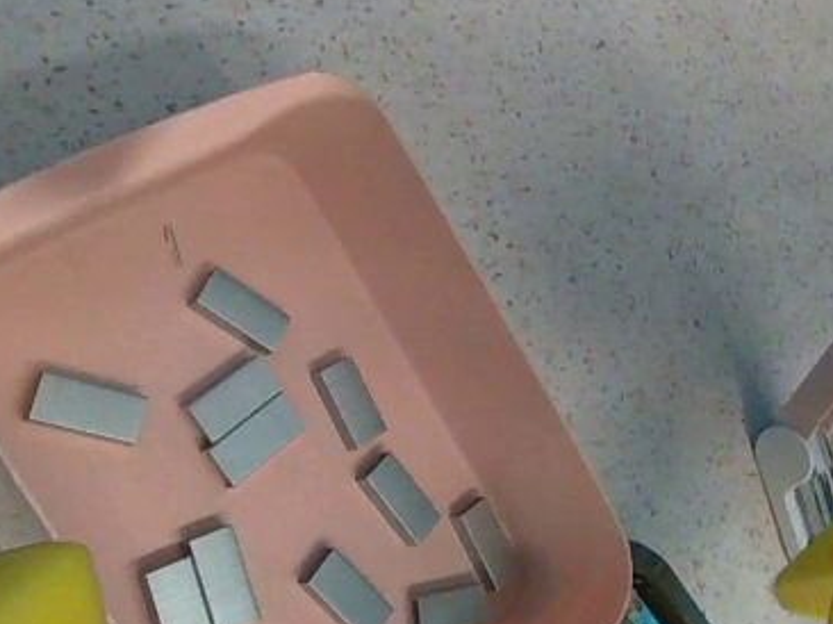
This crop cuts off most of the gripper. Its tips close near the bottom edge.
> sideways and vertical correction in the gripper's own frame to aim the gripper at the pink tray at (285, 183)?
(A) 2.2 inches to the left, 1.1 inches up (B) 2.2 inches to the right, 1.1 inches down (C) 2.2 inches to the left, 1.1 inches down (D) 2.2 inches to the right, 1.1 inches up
(C)
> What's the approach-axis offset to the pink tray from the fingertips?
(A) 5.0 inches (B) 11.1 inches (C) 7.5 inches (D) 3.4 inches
(C)
